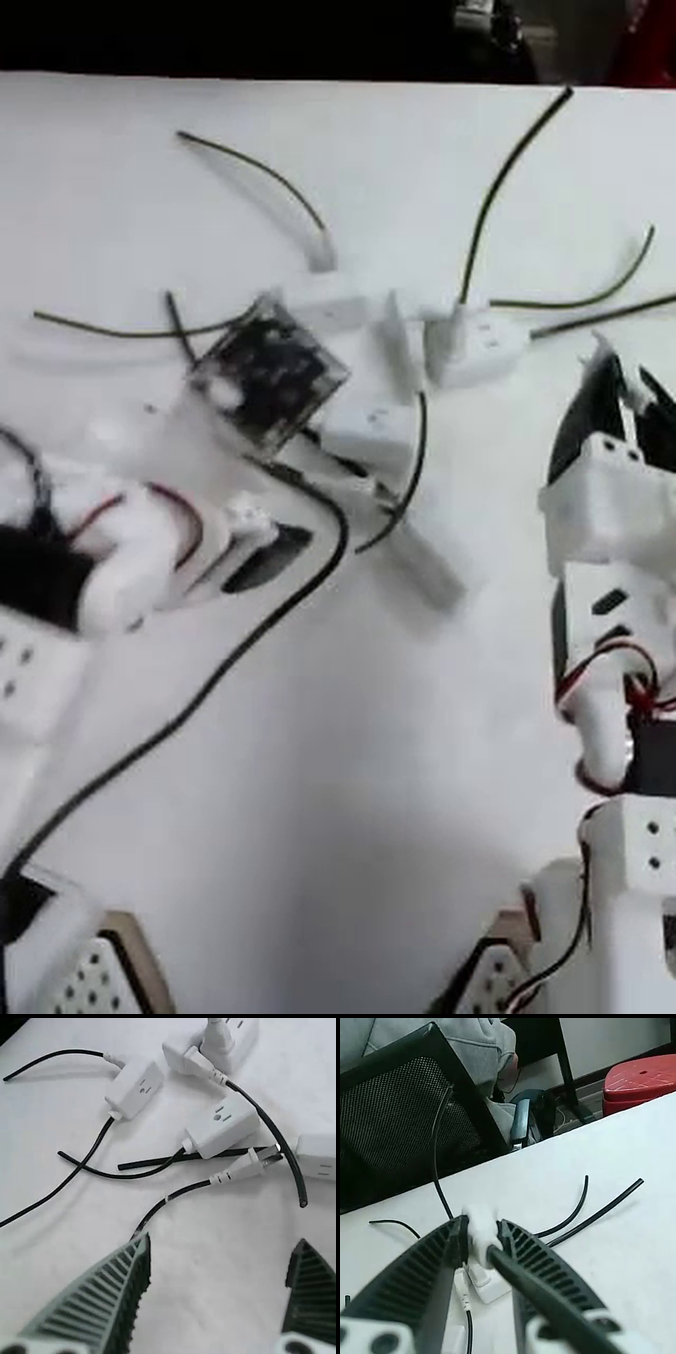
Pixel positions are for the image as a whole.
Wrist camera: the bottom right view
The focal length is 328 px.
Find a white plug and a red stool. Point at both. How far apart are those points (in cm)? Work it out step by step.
White plug: pixel (478, 1215), depth ≈ 13.7 cm
Red stool: pixel (648, 1077), depth ≈ 98.9 cm
Gap in the image plane ≈ 58.0 cm
Depth gap = 98.9 - 13.7 = 85.2 cm
Total distance = sqrt(gap in the image plane^2 + depth gap^2) = sqrt(58.0^2 + 85.2^2) = 103.1 cm
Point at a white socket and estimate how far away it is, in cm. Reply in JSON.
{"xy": [487, 1286], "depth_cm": 28.7}
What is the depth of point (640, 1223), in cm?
29.0
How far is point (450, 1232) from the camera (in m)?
0.125
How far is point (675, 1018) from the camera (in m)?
1.385
